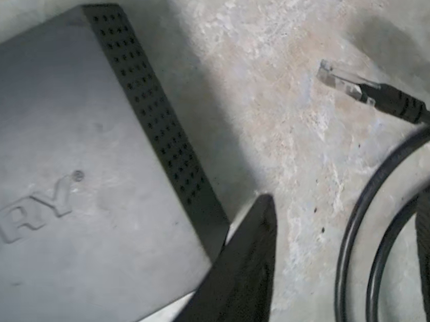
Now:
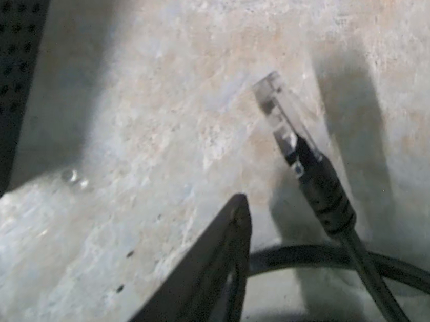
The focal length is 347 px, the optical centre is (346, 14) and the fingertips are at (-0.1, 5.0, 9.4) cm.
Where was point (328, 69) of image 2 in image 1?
[354, 32]
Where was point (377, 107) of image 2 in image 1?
[399, 31]
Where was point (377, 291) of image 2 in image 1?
out of view
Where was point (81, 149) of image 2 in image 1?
[250, 176]
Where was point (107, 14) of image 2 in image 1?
[210, 97]
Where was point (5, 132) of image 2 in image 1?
[208, 194]
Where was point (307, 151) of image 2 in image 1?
[369, 88]
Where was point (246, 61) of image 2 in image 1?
[303, 64]
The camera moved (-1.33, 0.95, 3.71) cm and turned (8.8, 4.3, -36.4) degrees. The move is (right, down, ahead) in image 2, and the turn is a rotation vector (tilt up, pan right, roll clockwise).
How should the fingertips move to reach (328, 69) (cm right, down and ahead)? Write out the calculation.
Match in image 1: (354, 32)
Lens distortion: small
Without the rotation = (354, 32) rotated by (-8.8, -4.3, 36.4) degrees = (300, 76)
Parallax in x = 300 - 328 = -28 px
Pixels from centre = 300 - 346 = -46 px
Depth = (focal length * move right - pixels from centre * move ahead) / parallax = (347 * (-1.33) - (-46) * 3.71) / (-28) = (-461.51 - (-170.66)) / (-28) = -290.85 / (-28) = 10.4 cm
Right of the camera: about -0.5 cm
Down from the camera: about 1.5 cm
Offset = (right, down, depth) - fingertips = (-0.5, 1.5, 10.4) - (-0.1, 5.0, 9.4) = (-0.4, -3.5, 1.0) cm
Is that point where the fingertips would close? no
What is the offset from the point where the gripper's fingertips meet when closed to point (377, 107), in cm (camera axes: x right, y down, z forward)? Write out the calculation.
Match in image 1: (399, 31)
Lens distortion: small
Without the rotation = (399, 31) rotated by (-8.8, -4.3, 36.4) degrees = (338, 102)
Parallax in x = 338 - 377 = -39 px
Pixels from centre = 338 - 346 = -8 px
Depth = (focal length * move right - pixels from centre * move ahead) / parallax = (347 * (-1.33) - (-8) * 3.71) / (-39) = (-461.51 - (-29.68)) / (-39) = -431.83 / (-39) = 11.1 cm
Right of the camera: about 1.0 cm
Down from the camera: about 2.8 cm
Offset = (right, down, depth) - fingertips = (1.0, 2.8, 11.1) - (-0.1, 5.0, 9.4) = (1.1, -2.2, 1.7) cm
Is that point where the fingertips would close? no
